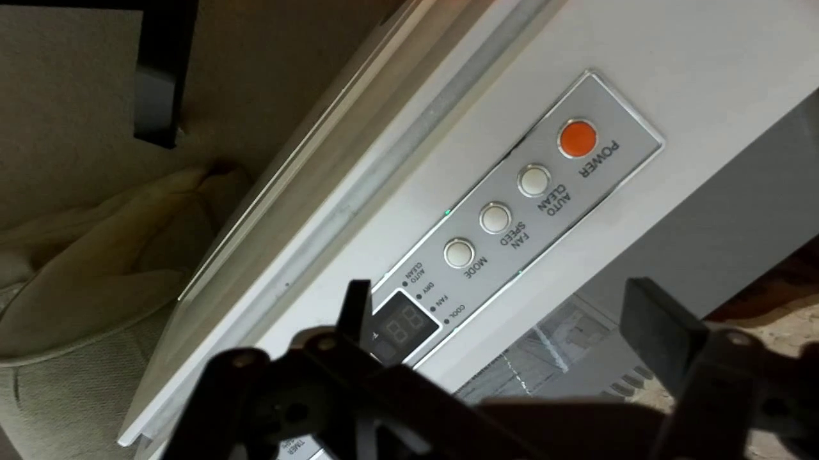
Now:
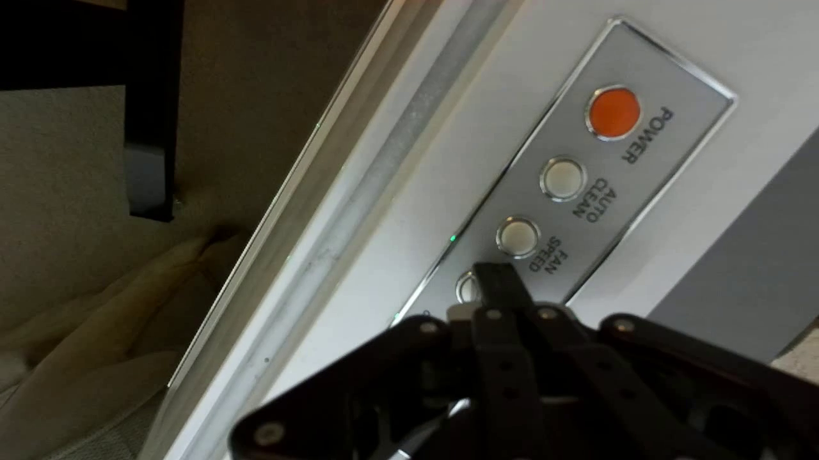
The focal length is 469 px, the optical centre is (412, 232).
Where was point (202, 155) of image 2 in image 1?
[209, 88]
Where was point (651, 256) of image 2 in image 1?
[588, 246]
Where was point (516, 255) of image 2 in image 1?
[491, 231]
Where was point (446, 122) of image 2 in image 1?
[456, 126]
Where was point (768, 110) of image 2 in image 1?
[685, 154]
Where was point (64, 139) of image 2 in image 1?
[73, 51]
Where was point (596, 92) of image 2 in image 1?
[568, 121]
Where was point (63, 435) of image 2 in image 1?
[81, 328]
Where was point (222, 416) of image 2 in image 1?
[243, 325]
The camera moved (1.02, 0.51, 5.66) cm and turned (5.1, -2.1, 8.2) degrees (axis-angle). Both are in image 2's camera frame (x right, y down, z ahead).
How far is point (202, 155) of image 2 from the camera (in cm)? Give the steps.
Match in image 1: (209, 88)
Lens distortion: small
With the camera's turn undone = (209, 88) rotated by (-5.1, 2.1, -8.2) degrees = (218, 162)
Shift in x = 218 - 202 = 16 px
Pixels from centre = 218 - 412 = -194 px
Depth = (focal length * move right - pixels from centre * move ahead) / shift = (469 * 1.02 - (-194) * 5.66) / 16 = (478.38 - (-1098.04)) / 16 = 1576.42 / 16 = 98.5 cm
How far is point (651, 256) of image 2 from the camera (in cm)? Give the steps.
Match in image 1: (588, 246)
Lens distortion: small
With the camera's turn undone = (588, 246) rotated by (-5.1, 2.1, -8.2) degrees = (612, 261)
Shift in x = 612 - 651 = -39 px
Pixels from centre = 612 - 412 = 200 px
Depth = (focal length * move right - pixels from centre * move ahead) / shift = (469 * 1.02 - 200 * 5.66) / (-39) = (478.38 - 1132) / (-39) = -653.62 / (-39) = 16.8 cm
